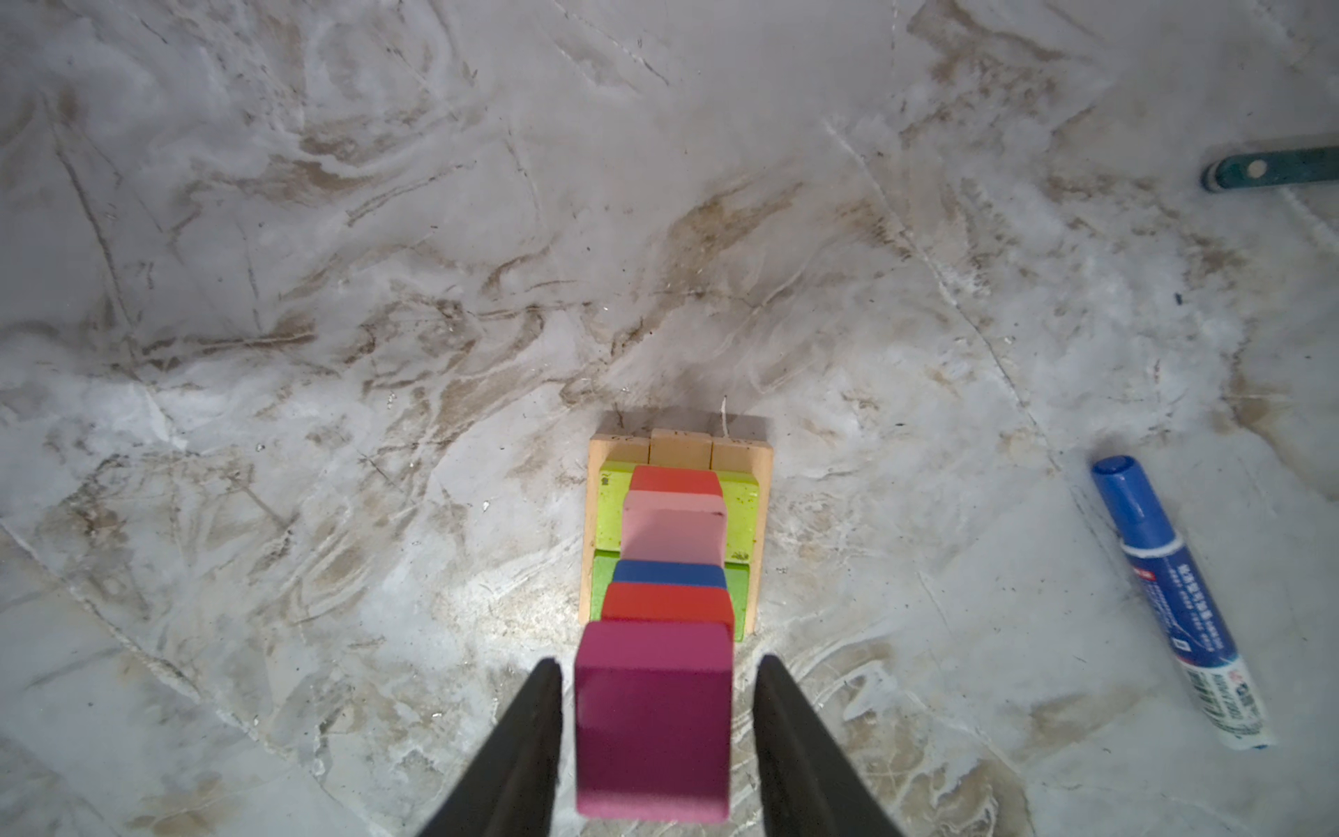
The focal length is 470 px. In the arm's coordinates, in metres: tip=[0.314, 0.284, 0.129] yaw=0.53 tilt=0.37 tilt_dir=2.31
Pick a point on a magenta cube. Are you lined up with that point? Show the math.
Magenta cube: pixel (653, 724)
Where the gripper would land: (654, 684)
Offset right in the picture ≈ 0.001 m
Offset up in the picture ≈ -0.003 m
Picture right, in the arm's axes = (cos(yaw), sin(yaw)) = (cos(0.53), sin(0.53)) = (0.863, 0.506)
Picture up, in the arm's axes = (-sin(yaw), cos(yaw)) = (-0.506, 0.863)
Move = offset right · picture right + offset up · picture up = 0.001 · (0.863, 0.506) + (-0.003) · (-0.506, 0.863) = (0.002, -0.002) m
New position = tip + move = (0.314, 0.284) + (0.002, -0.002) = (0.316, 0.282) m
Length of the move = √(0.002² + (-0.002)²) = 0.003 m
Lined up (within 0.02 m)? 0.003 < 0.02, so yes
